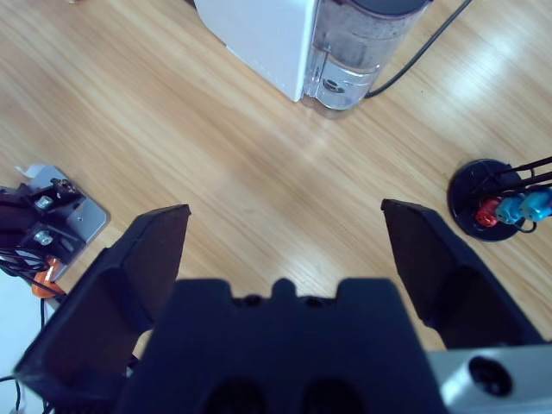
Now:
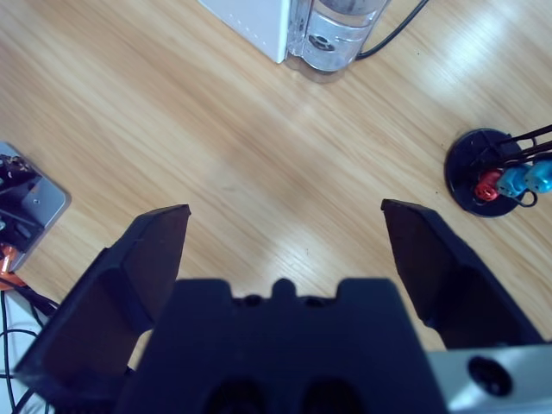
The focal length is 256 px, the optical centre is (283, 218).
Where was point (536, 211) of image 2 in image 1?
[537, 236]
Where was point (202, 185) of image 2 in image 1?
[225, 208]
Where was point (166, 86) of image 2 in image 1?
[196, 121]
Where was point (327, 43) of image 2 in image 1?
[337, 86]
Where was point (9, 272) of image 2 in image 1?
[50, 282]
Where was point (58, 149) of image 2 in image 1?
[101, 174]
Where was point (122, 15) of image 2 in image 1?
[161, 59]
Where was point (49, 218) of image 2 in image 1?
[90, 234]
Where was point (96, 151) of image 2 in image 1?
[134, 176]
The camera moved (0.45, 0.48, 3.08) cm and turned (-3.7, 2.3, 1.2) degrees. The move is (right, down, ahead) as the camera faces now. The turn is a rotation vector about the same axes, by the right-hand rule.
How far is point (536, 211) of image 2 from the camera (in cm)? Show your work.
In image 1: (537, 236)
Lens distortion: too large to triangulate
Depth by eye ~ 32.6 cm
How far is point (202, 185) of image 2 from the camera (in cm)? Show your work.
In image 1: (225, 208)
Lens distortion: small
With the camera's turn undone = (225, 208) rotated by (3.7, -2.3, -1.2) degrees = (213, 193)
Parallax in x = 213 - 202 = 11 px
Pixels from centre = 213 - 283 = -70 px
Depth = (focal length * move right - pixels from centre * move ahead) / parallax = (256 * 0.45 - (-70) * 3.08) / 11 = (115.2 - (-215.6)) / 11 = 330.8 / 11 = 30.1 cm
